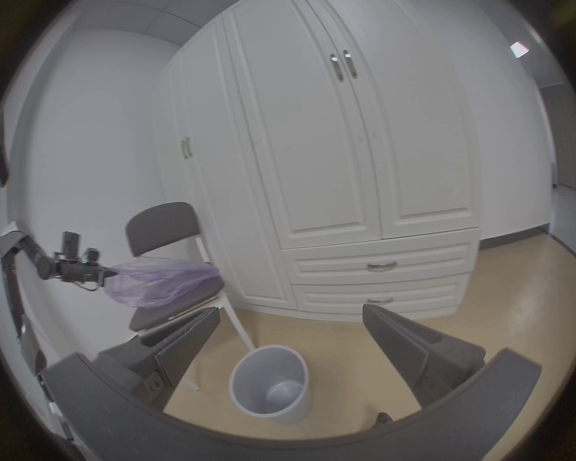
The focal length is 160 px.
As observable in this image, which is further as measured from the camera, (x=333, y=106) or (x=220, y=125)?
(x=220, y=125)

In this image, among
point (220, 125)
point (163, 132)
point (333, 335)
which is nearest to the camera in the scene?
point (220, 125)

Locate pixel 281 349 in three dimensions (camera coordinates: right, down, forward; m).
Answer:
(-0.021, 0.377, 0.419)

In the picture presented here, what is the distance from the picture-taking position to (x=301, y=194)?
55.1 cm

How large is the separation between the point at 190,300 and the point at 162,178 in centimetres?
89.9

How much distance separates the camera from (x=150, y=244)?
2.021 feet

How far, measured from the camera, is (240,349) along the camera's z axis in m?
0.660

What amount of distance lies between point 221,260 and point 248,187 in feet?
1.581

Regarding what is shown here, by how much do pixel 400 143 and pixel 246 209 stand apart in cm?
62.2

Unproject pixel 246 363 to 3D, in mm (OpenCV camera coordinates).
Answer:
(-132, 425, 393)

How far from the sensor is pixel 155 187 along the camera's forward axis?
90.9 cm

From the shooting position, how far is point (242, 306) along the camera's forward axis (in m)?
0.963

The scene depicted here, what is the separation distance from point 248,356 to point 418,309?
70.9 centimetres

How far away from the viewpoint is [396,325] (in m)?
0.058

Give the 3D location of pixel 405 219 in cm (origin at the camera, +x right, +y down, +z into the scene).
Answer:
(39.1, -3.7, 44.0)

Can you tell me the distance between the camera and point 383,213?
1.523 feet

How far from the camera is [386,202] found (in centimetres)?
44.9

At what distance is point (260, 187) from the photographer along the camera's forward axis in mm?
600

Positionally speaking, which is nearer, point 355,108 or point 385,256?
point 355,108

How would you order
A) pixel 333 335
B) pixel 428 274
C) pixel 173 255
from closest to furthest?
pixel 428 274, pixel 333 335, pixel 173 255

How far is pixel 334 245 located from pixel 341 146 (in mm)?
345

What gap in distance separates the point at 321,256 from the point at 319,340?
42.2cm

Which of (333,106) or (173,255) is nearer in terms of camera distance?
(333,106)
